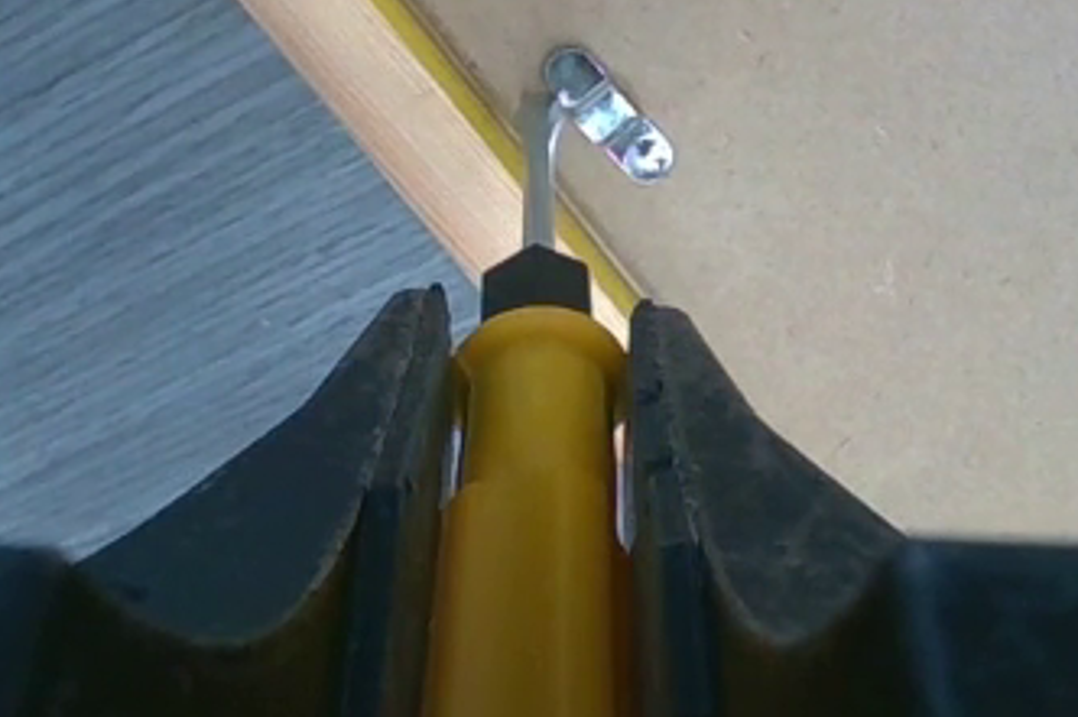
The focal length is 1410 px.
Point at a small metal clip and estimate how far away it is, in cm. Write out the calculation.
Pixel: (608, 118)
Edge pixels: (551, 52), (660, 177)
Span in pixels = sqrt((660 - 551)^2 + (177 - 52)^2) = 166 px
Real span ≈ 2.4 cm
Depth = focal length * real span / span in pixels = 1410 * 2.4 / 166 = 20.4 cm
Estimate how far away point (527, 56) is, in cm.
20.0
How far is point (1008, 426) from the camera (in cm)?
21.6
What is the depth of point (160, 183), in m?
0.221
